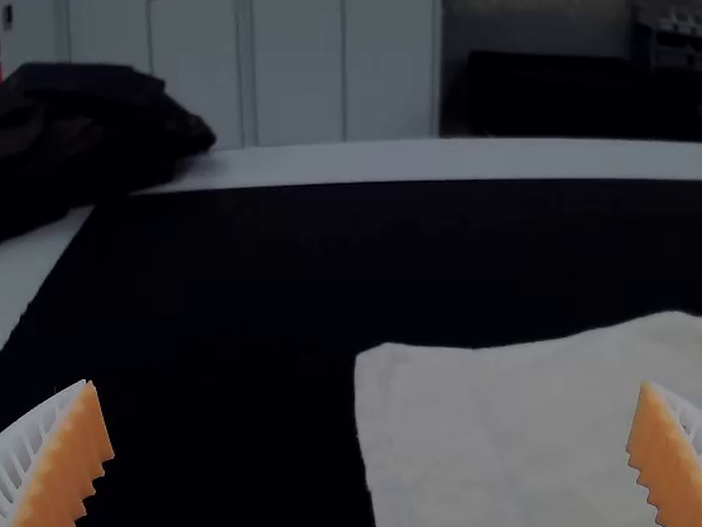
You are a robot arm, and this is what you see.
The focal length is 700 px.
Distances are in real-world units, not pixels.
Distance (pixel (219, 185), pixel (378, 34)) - 108 inches
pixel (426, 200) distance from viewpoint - 32 inches
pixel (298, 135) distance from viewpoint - 143 inches
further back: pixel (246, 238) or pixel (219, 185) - Pixel (219, 185)
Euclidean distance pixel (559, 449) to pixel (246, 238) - 17 inches
